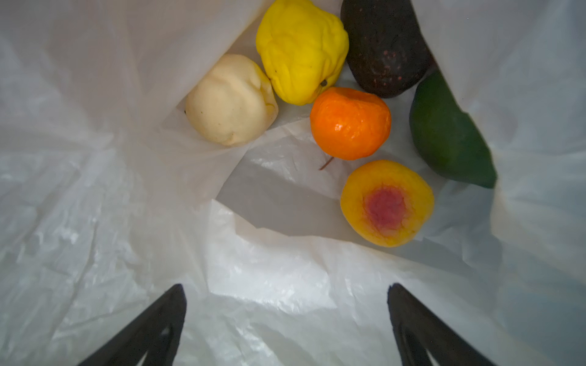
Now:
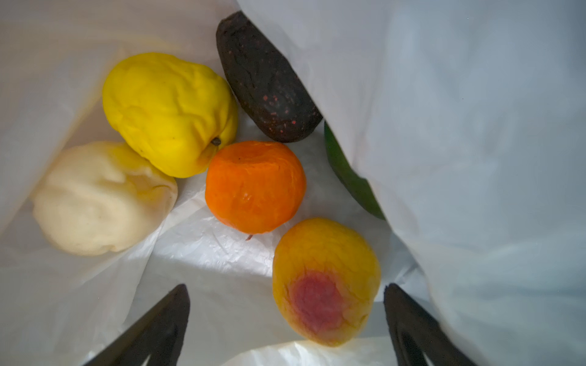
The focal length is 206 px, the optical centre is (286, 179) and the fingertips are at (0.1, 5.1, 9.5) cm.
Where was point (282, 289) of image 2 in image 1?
[358, 196]
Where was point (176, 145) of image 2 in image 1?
[309, 73]
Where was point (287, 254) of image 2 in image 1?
[367, 174]
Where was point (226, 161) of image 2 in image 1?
[341, 95]
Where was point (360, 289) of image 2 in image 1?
[419, 208]
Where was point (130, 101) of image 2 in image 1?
[286, 30]
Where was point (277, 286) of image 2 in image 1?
[352, 194]
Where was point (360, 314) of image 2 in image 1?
[412, 227]
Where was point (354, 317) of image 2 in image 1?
[409, 227]
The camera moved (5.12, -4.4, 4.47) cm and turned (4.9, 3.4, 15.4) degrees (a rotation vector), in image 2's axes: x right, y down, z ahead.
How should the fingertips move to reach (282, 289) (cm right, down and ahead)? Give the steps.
Same point in image 1: (358, 196)
Lens distortion: small
Without the rotation = (358, 196) rotated by (-4.9, -3.4, -15.4) degrees = (349, 195)
Parallax in y = 195 - 289 = -94 px
Pixels from centre = 195 - 179 = 16 px
Depth = (focal length * move down - pixels from centre * move ahead) / parallax = (206 * (-4.4) - 16 * 4.47) / (-94) = (-906.4 - 71.52) / (-94) = -977.92 / (-94) = 10.4 cm
Right of the camera: about -0.2 cm
Down from the camera: about 5.2 cm
From the fingertips = (right, down, depth) - fingertips = (-0.2, 5.2, 10.4) - (0.1, 5.1, 9.5) = (-0.3, 0.1, 0.9) cm
Is that point where the fingertips would close? maybe
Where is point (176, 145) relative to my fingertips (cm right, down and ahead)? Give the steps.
Same point in image 1: (309, 73)
Lens distortion: small
Without the rotation = (309, 73) rotated by (-4.9, -3.4, -15.4) degrees = (271, 94)
Parallax in x = 271 - 176 = 95 px
Pixels from centre = 271 - 286 = -15 px
Depth = (focal length * move right - pixels from centre * move ahead) / parallax = (206 * 5.12 - (-15) * 4.47) / 95 = (1054.72 - (-67.05)) / 95 = 1121.77 / 95 = 11.8 cm
Right of the camera = (x - centre x) * depth / focal length = (176 - 286) * 11.8 / 206 = -6.3 cm
Down from the camera = (y - centre y) * depth / focal length = (145 - 179) * 11.8 / 206 = -1.9 cm
From the fingertips = (right, down, depth) - fingertips = (-6.3, -1.9, 11.8) - (0.1, 5.1, 9.5) = (-6.4, -7.0, 2.3) cm
Is that point where the fingertips would close? no
